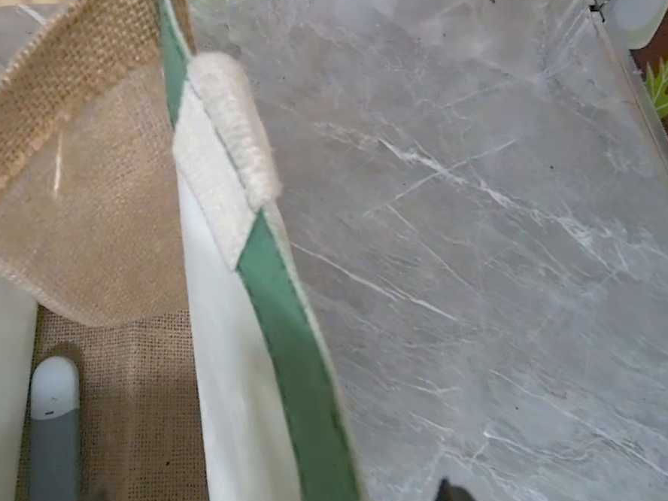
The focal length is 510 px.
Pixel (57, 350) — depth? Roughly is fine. Pixel (57, 350) sits 29 cm from the camera.
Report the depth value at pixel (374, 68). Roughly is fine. The range from the camera to pixel (374, 68) is 42 cm.
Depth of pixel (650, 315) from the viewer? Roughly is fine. The scene depth at pixel (650, 315) is 37 cm.
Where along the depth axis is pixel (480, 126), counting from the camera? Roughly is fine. In camera coordinates, pixel (480, 126) has a depth of 41 cm.
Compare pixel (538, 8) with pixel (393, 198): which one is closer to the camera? Of pixel (393, 198) and pixel (538, 8), the one nearer the lens is pixel (393, 198).
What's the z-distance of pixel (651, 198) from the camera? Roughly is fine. The distance between the lens and pixel (651, 198) is 41 cm.
